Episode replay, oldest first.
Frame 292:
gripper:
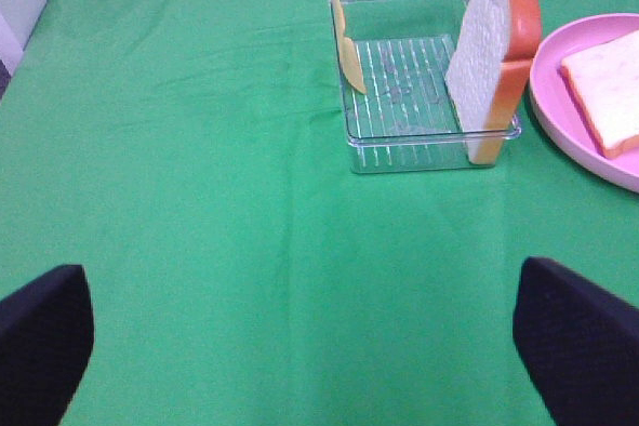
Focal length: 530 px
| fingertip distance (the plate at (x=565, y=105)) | 43.8 cm |
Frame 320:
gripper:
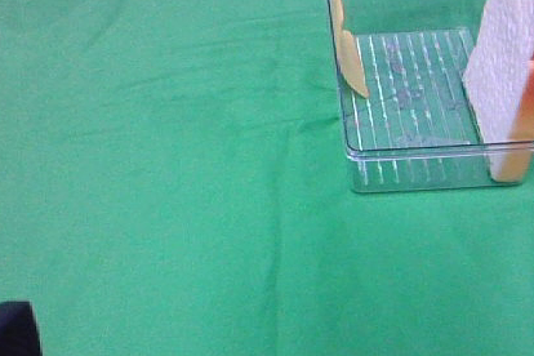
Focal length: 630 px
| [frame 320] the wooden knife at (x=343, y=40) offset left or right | 4.3 cm to the right |
